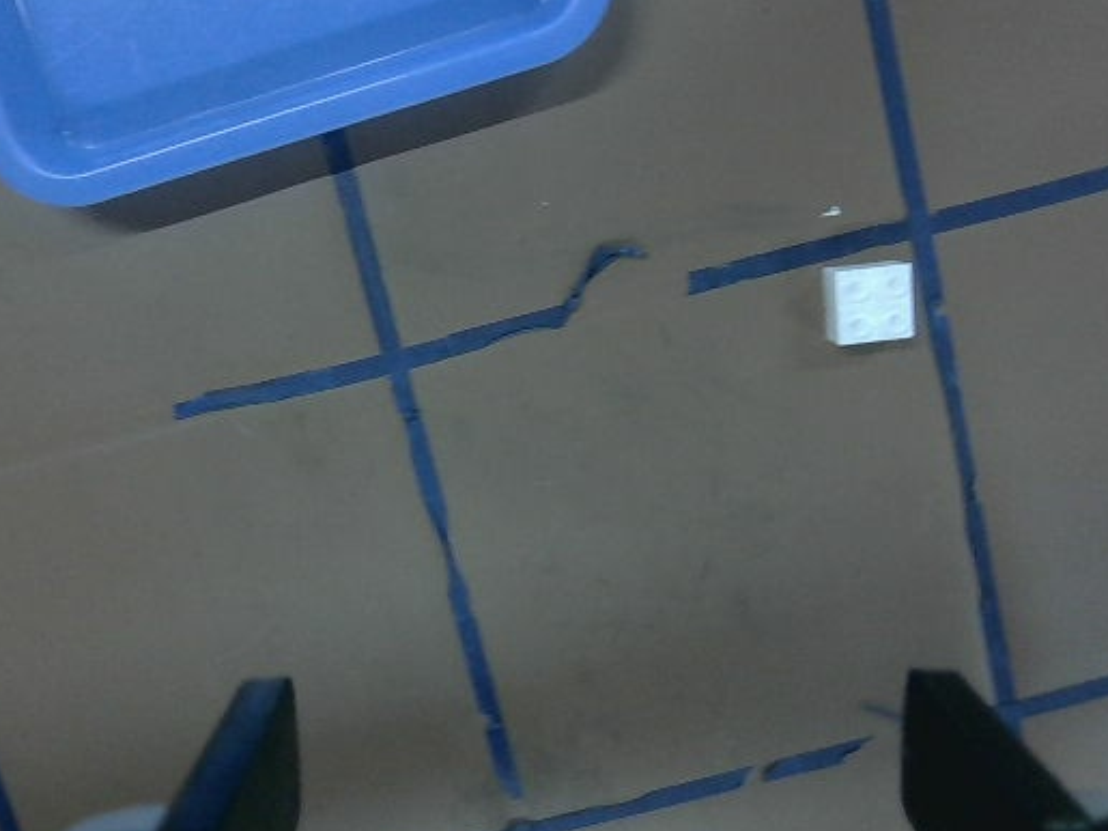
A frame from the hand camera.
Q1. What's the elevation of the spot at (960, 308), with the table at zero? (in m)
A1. roughly 0.000 meters

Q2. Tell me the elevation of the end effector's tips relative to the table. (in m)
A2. roughly 0.289 meters

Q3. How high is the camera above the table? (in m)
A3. roughly 0.439 meters

